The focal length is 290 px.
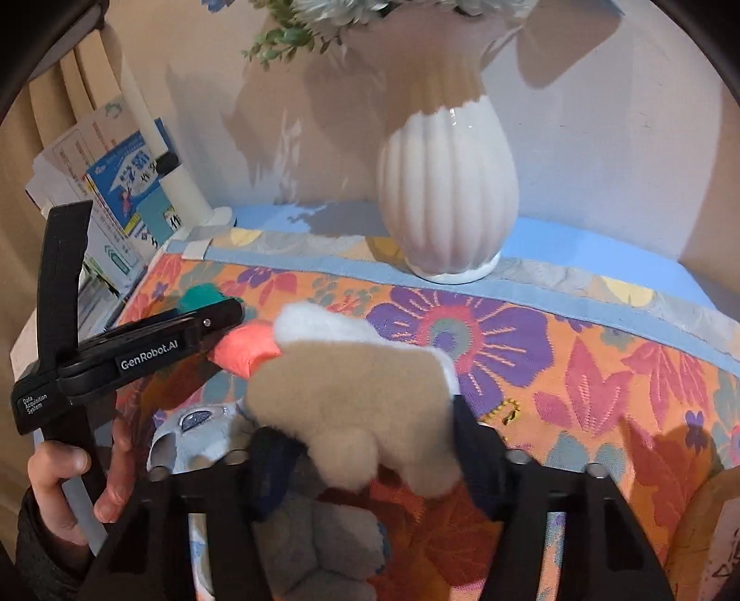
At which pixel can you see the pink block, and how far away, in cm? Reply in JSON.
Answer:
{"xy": [244, 351], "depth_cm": 14.1}

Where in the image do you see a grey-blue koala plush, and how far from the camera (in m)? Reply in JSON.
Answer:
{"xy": [208, 439], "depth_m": 0.096}

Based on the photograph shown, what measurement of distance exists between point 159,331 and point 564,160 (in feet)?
0.994

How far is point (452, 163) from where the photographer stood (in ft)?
0.394

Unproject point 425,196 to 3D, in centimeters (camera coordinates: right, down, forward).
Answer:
(2.7, -6.9, 13.6)

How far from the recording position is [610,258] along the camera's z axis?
0.569 ft

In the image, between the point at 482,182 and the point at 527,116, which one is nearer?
the point at 482,182

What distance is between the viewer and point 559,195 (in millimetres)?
193

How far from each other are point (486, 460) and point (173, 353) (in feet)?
0.479

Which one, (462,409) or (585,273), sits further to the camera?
(585,273)

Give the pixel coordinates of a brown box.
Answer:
(707, 545)

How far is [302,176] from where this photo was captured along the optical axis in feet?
0.979

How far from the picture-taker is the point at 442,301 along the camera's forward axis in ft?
0.568

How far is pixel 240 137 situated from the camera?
271 mm

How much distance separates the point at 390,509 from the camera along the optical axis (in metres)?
0.109

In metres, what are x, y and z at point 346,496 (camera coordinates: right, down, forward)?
(-0.013, 0.079, 0.116)

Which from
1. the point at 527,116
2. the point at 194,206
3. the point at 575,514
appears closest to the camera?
the point at 575,514

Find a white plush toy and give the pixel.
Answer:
[355, 393]

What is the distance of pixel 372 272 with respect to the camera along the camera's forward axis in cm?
20.7

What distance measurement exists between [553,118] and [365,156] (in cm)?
18.3

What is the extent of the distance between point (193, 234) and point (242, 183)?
10.0 cm
